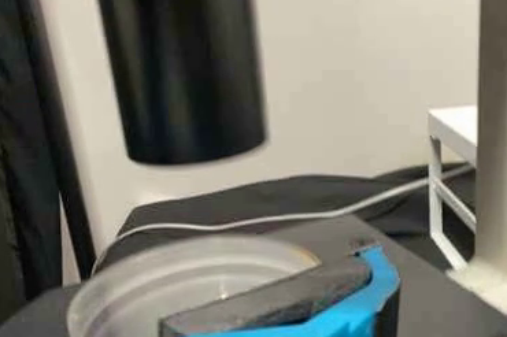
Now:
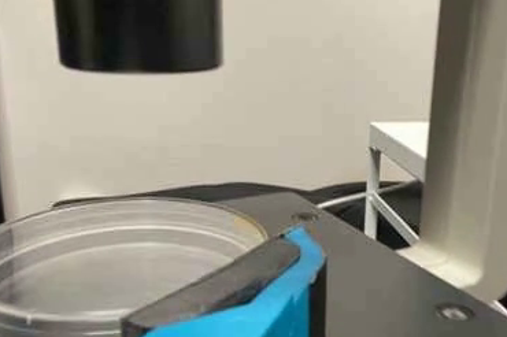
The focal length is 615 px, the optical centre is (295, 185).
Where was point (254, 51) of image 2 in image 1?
[308, 48]
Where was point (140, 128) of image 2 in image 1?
hidden
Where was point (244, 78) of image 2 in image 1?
[300, 76]
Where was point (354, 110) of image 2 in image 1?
[412, 97]
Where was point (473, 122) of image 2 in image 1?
out of view
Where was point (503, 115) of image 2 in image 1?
out of view
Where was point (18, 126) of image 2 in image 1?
[93, 142]
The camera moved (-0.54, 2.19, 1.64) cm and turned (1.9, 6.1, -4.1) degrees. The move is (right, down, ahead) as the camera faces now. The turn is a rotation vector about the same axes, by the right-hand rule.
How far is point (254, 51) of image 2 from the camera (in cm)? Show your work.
Same point in image 1: (308, 48)
Lens distortion: small
Without the rotation = (308, 48) rotated by (-1.9, -6.1, 4.1) degrees = (252, 68)
Shift in y = 68 − 51 = 17 px
Pixels from centre = 68 − 185 = -117 px
Depth = (focal length × move down − pixels from centre × move ahead) ÷ shift = (615 × 2.19 − (-117) × 1.64) ÷ 17 = (1346.85 − (-191.88)) ÷ 17 = 1538.73 ÷ 17 = 90.5 cm
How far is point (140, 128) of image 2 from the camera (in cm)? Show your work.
Same point in image 1: hidden, so can't triangulate
Depth by eye ≈ 89.7 cm
